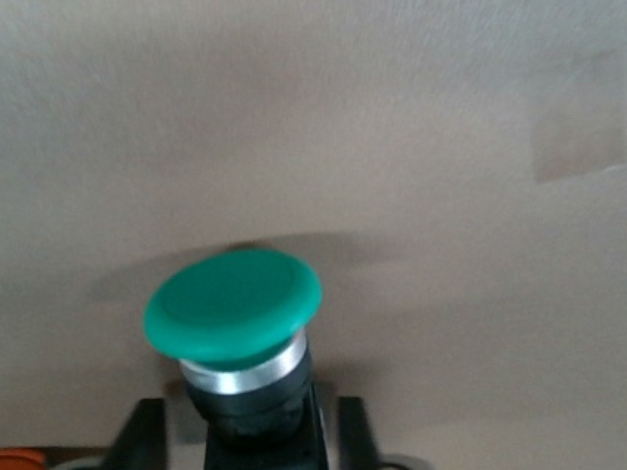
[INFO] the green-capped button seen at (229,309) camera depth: 12.3 cm
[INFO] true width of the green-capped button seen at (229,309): 3.7 cm
